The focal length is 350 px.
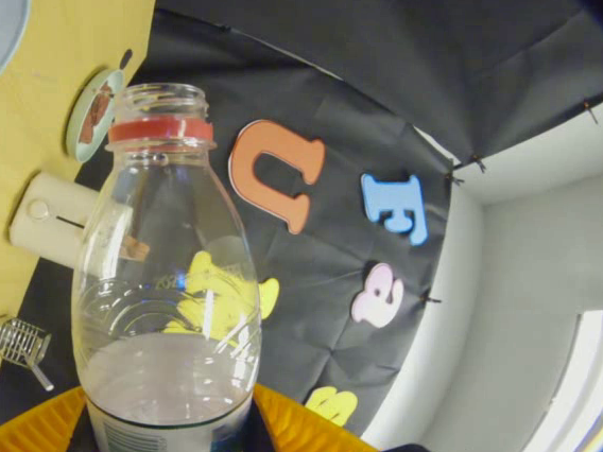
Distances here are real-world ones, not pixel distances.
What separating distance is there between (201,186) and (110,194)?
26mm

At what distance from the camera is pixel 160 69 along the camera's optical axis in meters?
0.838

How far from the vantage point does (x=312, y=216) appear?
1.082 meters

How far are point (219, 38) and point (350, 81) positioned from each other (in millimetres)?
482

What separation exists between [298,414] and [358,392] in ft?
4.307

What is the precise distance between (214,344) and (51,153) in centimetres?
46.2

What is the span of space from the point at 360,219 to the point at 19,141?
1073 mm

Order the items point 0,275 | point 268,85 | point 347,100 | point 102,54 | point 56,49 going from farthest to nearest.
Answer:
point 347,100 > point 268,85 > point 102,54 > point 0,275 > point 56,49

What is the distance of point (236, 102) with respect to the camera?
947 mm

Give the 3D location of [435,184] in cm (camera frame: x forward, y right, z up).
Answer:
(153.9, 64.7, 22.3)

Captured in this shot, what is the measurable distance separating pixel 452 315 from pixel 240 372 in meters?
2.105

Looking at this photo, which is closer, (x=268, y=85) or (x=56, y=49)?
(x=56, y=49)

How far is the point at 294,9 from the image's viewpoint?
868mm

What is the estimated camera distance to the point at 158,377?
8.1 cm

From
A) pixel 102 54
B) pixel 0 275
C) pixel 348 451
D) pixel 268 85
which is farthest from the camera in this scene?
pixel 268 85

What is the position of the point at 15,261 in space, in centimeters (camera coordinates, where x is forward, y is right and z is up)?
(39.1, -42.3, -5.8)

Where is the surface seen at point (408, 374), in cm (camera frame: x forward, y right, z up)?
(160.1, 62.1, -82.0)

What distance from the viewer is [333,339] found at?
44.53 inches

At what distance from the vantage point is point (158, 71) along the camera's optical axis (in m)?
0.834

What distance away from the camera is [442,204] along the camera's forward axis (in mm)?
1562

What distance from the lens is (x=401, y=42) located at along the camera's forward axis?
97.4cm

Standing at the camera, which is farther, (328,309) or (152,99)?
(328,309)
